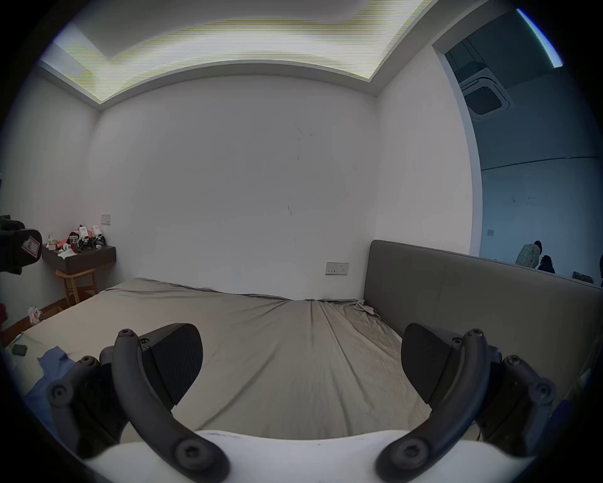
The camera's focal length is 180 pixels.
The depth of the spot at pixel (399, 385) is 45 centimeters.
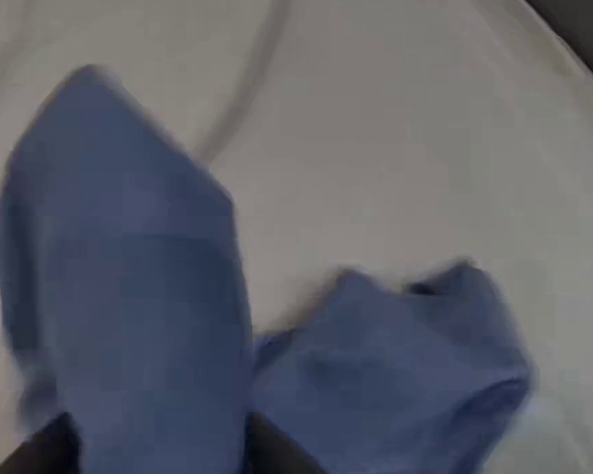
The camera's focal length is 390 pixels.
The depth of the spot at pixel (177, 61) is 31 centimeters.
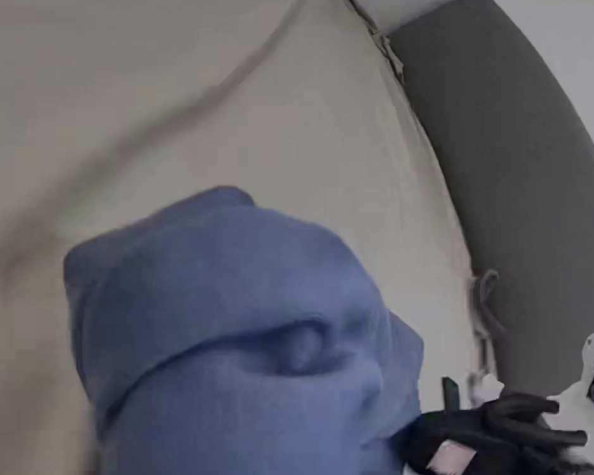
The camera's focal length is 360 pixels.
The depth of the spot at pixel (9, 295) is 11 centimeters.
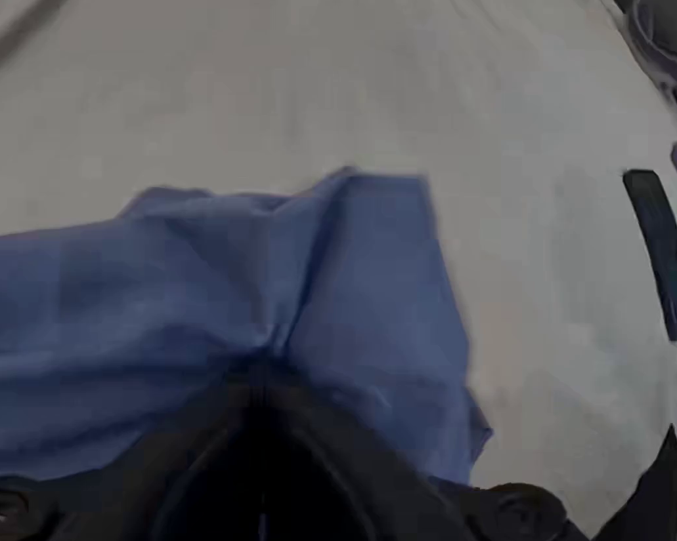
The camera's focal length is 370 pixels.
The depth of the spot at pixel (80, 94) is 13 centimeters.
